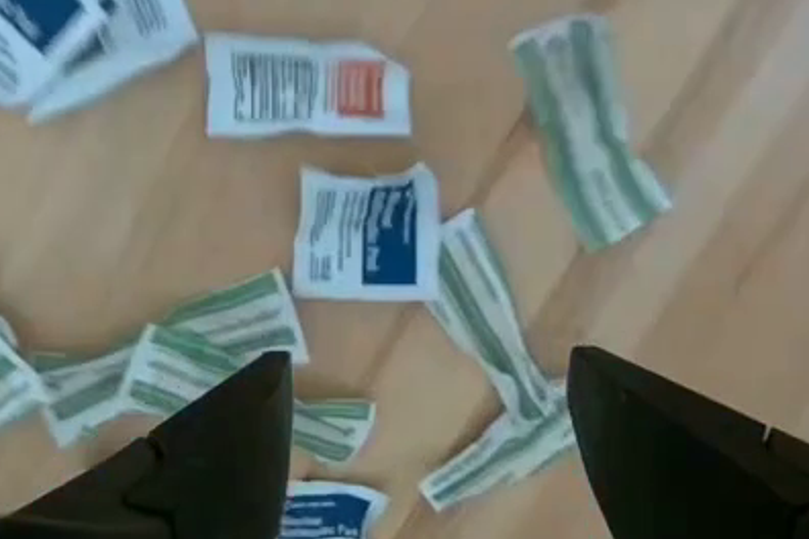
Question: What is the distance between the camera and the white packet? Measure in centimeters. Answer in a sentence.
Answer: I'd estimate 21.7 centimetres.

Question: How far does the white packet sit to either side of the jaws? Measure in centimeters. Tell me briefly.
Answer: 0.9 centimetres to the left, roughly.

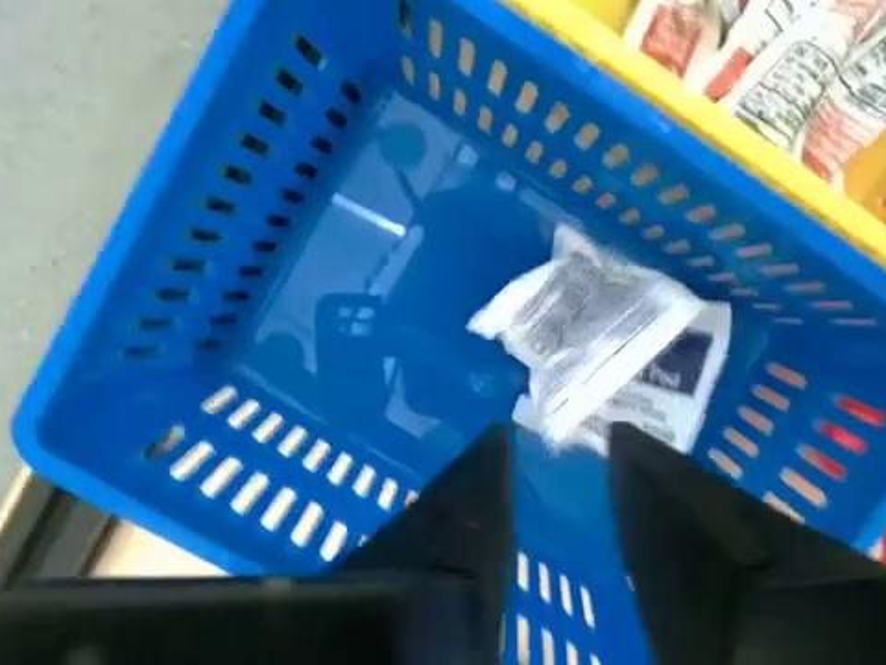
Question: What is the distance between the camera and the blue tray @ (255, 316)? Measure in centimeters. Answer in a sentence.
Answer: I'd estimate 15.4 centimetres.

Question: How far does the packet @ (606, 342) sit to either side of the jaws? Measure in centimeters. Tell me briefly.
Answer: 1.6 centimetres to the right, roughly.

